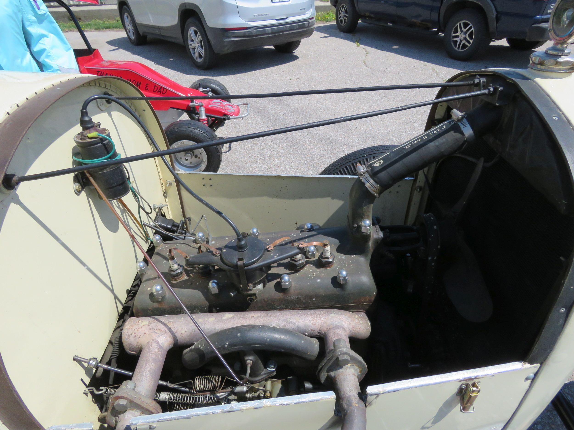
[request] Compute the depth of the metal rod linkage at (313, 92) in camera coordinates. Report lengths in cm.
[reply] about 95.2 cm
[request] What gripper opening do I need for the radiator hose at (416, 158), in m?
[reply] about 0.062 m
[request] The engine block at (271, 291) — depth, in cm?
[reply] about 100.1 cm
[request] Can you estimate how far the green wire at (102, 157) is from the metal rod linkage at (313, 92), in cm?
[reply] about 43.6 cm
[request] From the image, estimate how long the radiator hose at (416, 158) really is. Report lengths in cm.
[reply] about 36.0 cm
